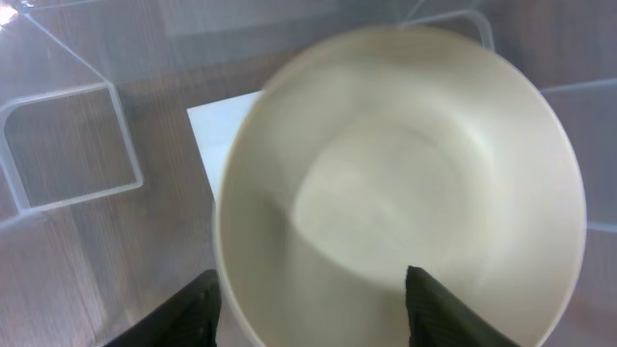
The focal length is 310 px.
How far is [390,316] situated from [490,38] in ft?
0.76

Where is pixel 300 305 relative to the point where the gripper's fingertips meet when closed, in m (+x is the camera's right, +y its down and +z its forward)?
(-0.003, 0.046, 0.096)

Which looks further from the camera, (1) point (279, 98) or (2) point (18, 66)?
(2) point (18, 66)

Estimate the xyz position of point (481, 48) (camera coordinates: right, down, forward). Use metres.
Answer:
(0.097, -0.069, 0.172)

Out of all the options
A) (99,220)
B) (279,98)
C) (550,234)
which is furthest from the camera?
(99,220)

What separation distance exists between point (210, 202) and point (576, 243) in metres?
0.23

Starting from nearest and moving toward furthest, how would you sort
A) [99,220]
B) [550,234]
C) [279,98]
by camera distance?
[279,98] < [550,234] < [99,220]

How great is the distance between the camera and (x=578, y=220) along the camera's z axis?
7.15 inches

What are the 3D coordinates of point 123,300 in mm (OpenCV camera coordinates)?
(-126, 89, 215)

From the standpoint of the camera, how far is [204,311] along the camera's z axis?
0.268 feet

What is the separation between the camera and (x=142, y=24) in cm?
20.7

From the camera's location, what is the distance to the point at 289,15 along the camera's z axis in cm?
22.5

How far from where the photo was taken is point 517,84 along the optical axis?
17.7cm

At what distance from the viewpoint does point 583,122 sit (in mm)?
273

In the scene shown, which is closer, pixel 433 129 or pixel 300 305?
pixel 300 305

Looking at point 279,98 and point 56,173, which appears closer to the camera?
point 279,98

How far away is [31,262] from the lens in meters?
0.20

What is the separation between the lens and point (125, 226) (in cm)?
21.2

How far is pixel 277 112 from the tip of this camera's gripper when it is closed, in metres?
0.10

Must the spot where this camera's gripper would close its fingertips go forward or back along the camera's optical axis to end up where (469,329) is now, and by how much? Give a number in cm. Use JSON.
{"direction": "back", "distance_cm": 3.4}

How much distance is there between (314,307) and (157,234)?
0.12 m

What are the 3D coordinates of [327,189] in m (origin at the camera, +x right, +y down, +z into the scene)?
(0.015, 0.012, 0.214)

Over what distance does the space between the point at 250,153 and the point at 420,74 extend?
116mm

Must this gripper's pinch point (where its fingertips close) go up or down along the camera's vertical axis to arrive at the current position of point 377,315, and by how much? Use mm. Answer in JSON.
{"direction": "down", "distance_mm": 60}

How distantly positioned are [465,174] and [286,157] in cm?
12.6

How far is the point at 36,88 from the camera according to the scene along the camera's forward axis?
0.649 feet

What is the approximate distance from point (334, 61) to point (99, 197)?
17.6 centimetres
